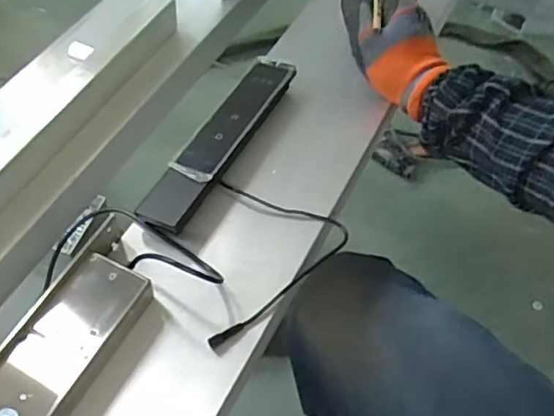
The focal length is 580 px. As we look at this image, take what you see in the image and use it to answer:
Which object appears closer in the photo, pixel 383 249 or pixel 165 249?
pixel 165 249

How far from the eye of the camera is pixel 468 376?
20.07 inches

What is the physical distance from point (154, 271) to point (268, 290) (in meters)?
0.097

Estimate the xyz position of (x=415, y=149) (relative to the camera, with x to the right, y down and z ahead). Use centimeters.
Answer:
(31.0, -13.2, 136.9)

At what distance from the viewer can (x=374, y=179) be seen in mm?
1295

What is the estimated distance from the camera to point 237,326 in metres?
0.450

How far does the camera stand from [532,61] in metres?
1.618

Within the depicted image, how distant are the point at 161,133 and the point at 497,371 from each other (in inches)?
46.10

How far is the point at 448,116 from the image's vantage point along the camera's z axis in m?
0.547

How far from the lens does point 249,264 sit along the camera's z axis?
1.631ft

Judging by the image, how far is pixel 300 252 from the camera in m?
0.513

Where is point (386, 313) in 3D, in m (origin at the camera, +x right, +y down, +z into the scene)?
(0.098, 0.096, 0.541)

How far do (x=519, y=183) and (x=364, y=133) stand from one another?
162 millimetres

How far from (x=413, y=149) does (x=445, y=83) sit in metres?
0.838

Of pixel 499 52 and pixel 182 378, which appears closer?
pixel 182 378

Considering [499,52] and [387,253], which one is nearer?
[387,253]

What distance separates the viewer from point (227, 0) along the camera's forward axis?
718 millimetres

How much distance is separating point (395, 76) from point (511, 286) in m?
0.750

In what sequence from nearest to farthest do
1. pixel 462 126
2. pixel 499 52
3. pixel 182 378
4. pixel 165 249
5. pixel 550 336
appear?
pixel 182 378 < pixel 165 249 < pixel 462 126 < pixel 550 336 < pixel 499 52

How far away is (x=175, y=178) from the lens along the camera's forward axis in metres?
0.518

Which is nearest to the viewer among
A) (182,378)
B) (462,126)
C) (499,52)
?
(182,378)

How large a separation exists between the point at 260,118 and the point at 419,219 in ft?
2.518

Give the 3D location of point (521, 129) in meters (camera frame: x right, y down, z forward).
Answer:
(0.203, -0.066, 0.519)
